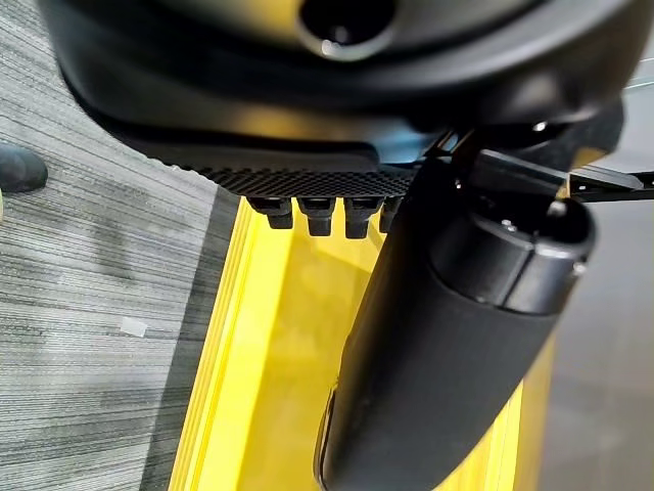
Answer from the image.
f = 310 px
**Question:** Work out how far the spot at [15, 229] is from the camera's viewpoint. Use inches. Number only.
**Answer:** 17.4

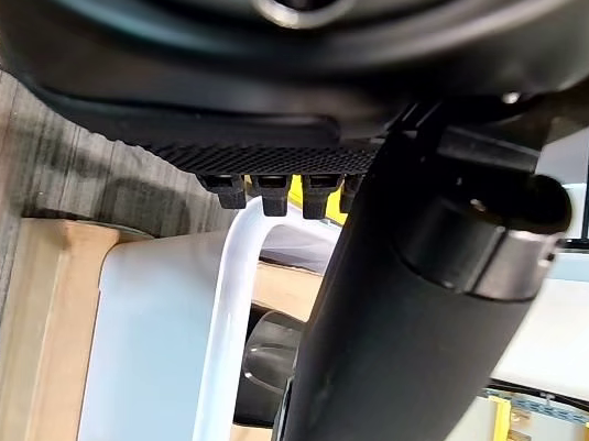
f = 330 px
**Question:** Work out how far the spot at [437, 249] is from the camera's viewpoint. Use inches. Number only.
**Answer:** 2.5

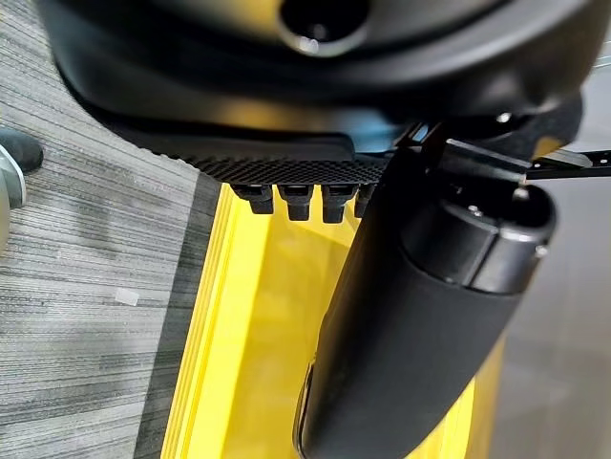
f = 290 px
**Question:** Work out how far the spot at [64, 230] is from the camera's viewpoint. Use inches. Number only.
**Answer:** 19.4

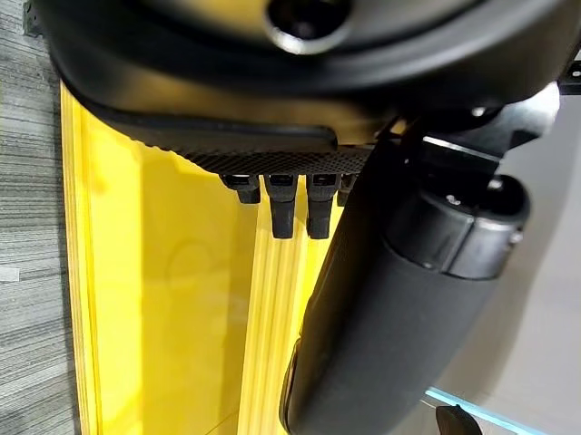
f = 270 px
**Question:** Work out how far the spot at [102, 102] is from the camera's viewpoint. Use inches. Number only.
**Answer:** 2.2

